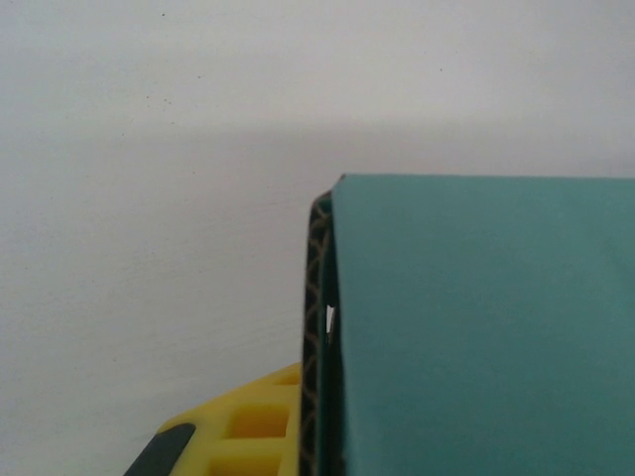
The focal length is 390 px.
Let me know the depth of the surface at x=170, y=119. Round it.
23 cm
In terms of distance to the camera, which is greater: the surface at x=490, y=414 or the surface at x=564, y=72?
The surface at x=564, y=72
How far back from the lens is the surface at x=137, y=230? Round it.
20 cm
Check whether the distance from the camera to the surface at x=97, y=26 exceeds 10 cm.
Yep
Can you tell how far the surface at x=117, y=152 is from the camera? Round it.
21 cm
Camera-to-surface at x=291, y=388 range? Round it.
8 cm
How far from the surface at x=97, y=26 is the surface at x=564, y=72? Round it.
36 cm
